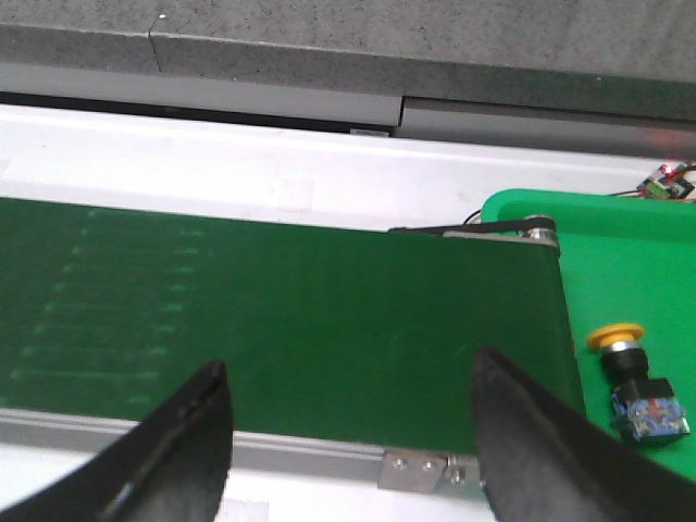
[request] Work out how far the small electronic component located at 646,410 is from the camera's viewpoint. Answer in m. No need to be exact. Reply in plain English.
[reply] Seen from the camera, the small electronic component located at 646,410 lies at a depth of 0.33 metres.
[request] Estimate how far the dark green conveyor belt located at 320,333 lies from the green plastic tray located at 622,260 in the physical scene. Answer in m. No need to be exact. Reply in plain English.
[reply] From the green plastic tray located at 622,260 to the dark green conveyor belt located at 320,333 it is 0.27 metres.
